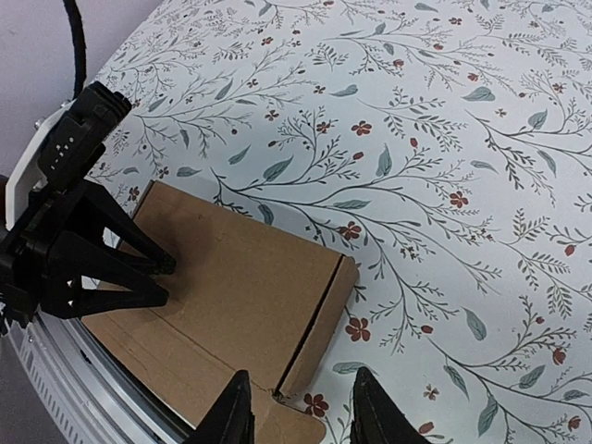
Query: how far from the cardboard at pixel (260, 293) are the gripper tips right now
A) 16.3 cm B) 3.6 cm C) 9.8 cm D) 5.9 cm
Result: C)
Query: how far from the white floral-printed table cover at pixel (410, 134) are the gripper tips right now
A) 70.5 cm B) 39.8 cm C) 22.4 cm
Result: C)
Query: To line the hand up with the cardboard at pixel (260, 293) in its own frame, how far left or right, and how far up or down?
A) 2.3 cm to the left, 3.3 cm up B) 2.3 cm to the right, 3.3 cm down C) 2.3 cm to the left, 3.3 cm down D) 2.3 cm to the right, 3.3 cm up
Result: C)
